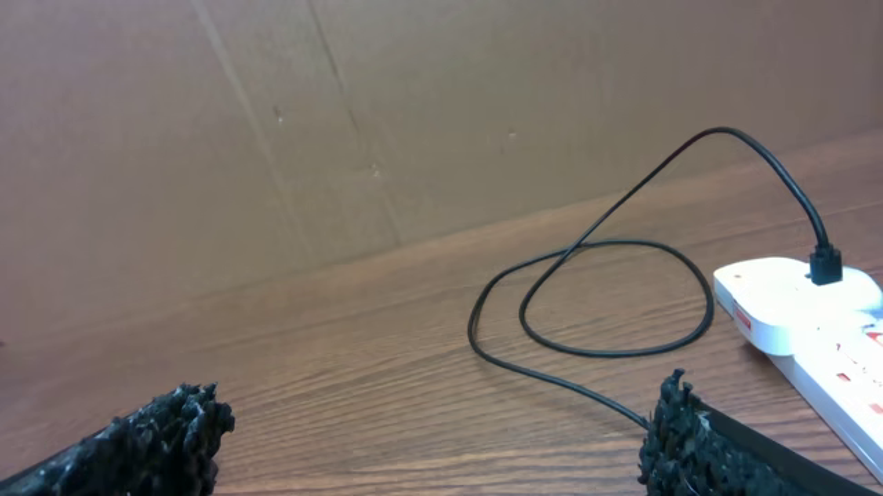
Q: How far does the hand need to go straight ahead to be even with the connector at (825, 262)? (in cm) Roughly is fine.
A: 16 cm
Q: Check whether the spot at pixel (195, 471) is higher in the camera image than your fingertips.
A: no
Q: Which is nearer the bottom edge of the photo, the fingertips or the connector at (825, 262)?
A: the fingertips
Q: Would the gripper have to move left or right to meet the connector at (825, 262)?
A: right
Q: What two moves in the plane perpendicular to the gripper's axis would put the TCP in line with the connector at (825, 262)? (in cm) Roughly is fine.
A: right: 22 cm / down: 4 cm
